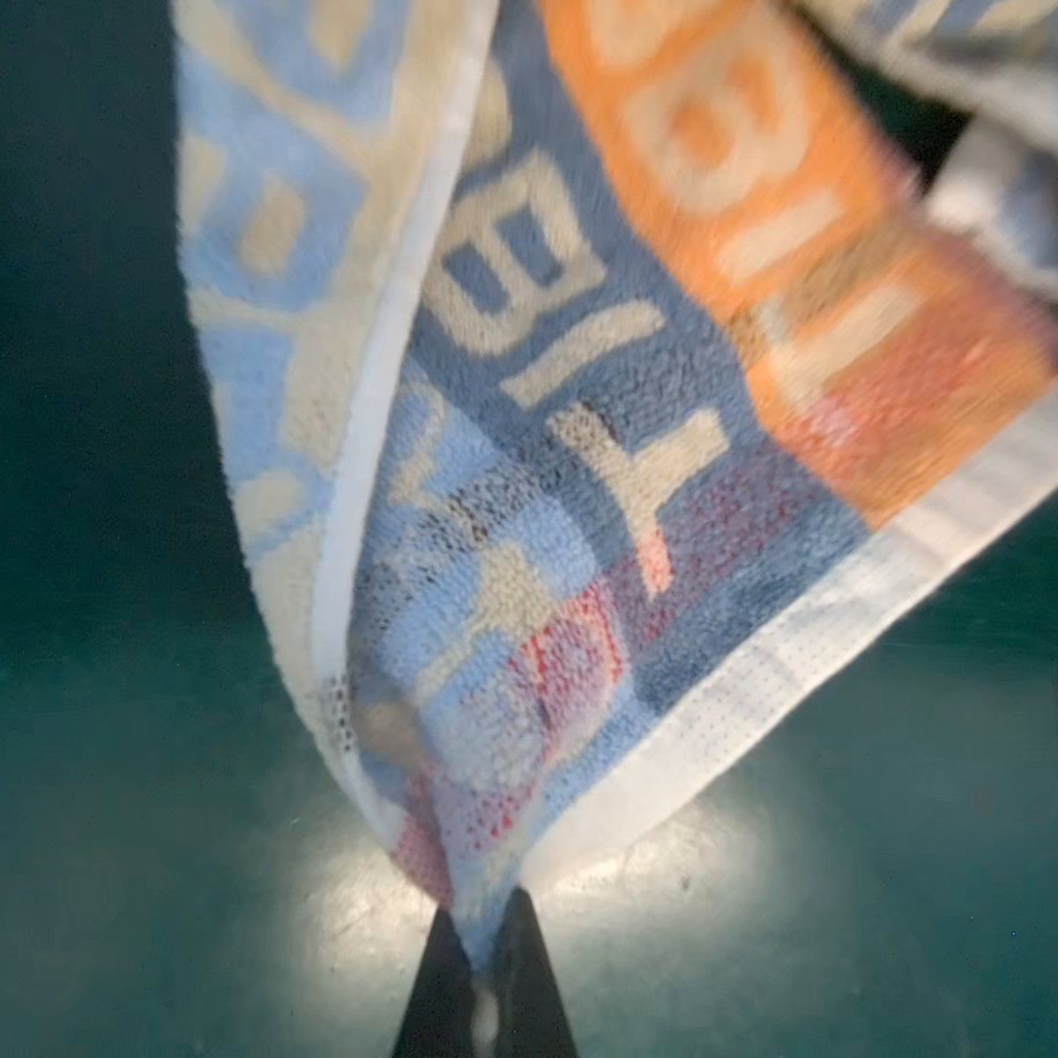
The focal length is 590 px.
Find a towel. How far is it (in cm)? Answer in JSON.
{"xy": [636, 398], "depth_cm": 12.5}
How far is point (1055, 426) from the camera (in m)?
0.14
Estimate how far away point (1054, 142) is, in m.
0.13
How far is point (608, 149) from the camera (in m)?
0.13
